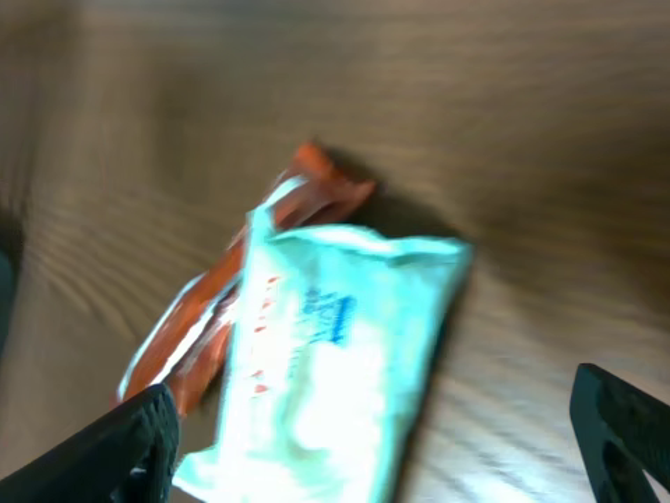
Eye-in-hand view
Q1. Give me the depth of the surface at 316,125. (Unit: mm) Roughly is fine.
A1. 214 millimetres

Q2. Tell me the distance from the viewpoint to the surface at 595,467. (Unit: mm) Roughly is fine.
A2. 83 millimetres

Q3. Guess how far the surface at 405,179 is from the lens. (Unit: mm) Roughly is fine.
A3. 180 millimetres

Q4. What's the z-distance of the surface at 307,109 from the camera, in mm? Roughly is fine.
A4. 218 millimetres

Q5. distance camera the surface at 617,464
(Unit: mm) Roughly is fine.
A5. 79 millimetres

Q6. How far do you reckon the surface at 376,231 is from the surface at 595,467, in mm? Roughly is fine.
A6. 119 millimetres

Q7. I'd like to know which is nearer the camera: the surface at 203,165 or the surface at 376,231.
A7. The surface at 376,231

